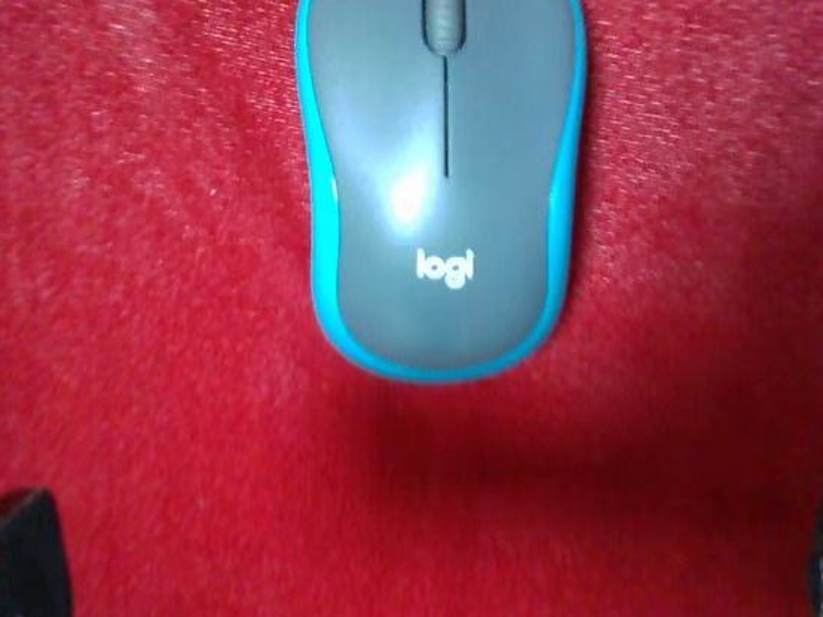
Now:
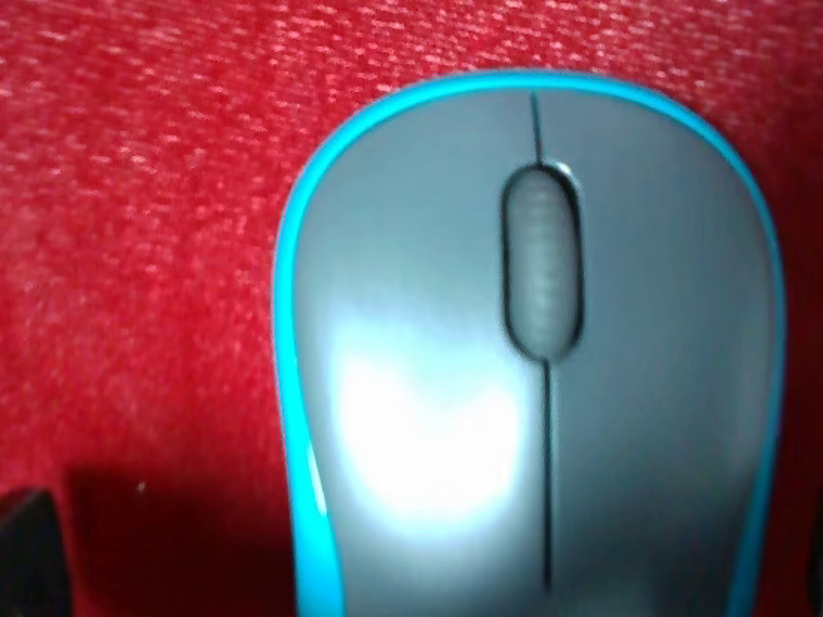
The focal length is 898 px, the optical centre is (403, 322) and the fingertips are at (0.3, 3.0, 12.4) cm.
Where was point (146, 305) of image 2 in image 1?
[216, 73]
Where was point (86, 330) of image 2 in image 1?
[180, 88]
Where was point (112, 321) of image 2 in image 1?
[195, 83]
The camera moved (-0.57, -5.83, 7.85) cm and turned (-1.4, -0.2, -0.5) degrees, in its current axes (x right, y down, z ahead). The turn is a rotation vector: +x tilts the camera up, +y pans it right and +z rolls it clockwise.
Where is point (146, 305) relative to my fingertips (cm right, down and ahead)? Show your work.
Match in image 1: (216, 73)
Lens distortion: small
Corrected for the turn = (216, 73) rotated by (1.4, 0.2, 0.5) degrees = (220, 48)
Disparity in y = 48 - 305 = -257 px
Pixels from centre = 48 - 322 = -274 px
Depth = (focal length × move down - pixels from centre × move ahead) / disparity = (898 × (-5.83) - (-274) × 7.85) / (-257) = (-5235.34 - (-2150.9)) / (-257) = -3084.44 / (-257) = 12.0 cm
Right of the camera = (x - centre x) × depth / focal length = (146 - 403) × 12.0 / 898 = -3.4 cm
Down from the camera = (y - centre y) × depth / focal length = (305 - 322) × 12.0 / 898 = -0.2 cm
From the fingertips = (right, down, depth) - fingertips = (-3.4, -0.2, 12.0) - (0.3, 3.0, 12.4) = (-3.7, -3.2, -0.4) cm
Between the fingers? no
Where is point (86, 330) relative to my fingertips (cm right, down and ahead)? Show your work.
Match in image 1: (180, 88)
Lens distortion: small
Corrected for the turn = (180, 88) rotated by (1.4, 0.2, 0.5) degrees = (184, 63)
Disparity in y = 63 - 330 = -267 px
Pixels from centre = 63 - 322 = -259 px
Depth = (focal length × move down - pixels from centre × move ahead) / disparity = (898 × (-5.83) - (-259) × 7.85) / (-267) = (-5235.34 - (-2033.15)) / (-267) = -3202.19 / (-267) = 12.0 cm
Right of the camera = (x - centre x) × depth / focal length = (86 - 403) × 12.0 / 898 = -4.2 cm
Down from the camera = (y - centre y) × depth / focal length = (330 - 322) × 12.0 / 898 = 0.1 cm
From the fingertips = (right, down, depth) - fingertips = (-4.2, 0.1, 12.0) - (0.3, 3.0, 12.4) = (-4.5, -2.9, -0.4) cm
Between the fingers? no
